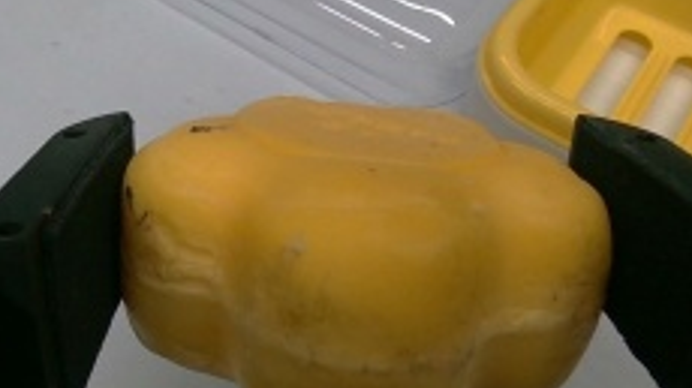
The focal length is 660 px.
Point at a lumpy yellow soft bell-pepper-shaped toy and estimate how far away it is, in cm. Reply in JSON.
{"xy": [368, 248], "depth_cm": 6.6}
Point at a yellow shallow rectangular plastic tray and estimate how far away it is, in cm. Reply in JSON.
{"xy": [681, 31], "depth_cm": 19.8}
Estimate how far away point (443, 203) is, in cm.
7.2
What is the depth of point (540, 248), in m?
0.075
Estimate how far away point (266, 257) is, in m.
0.068
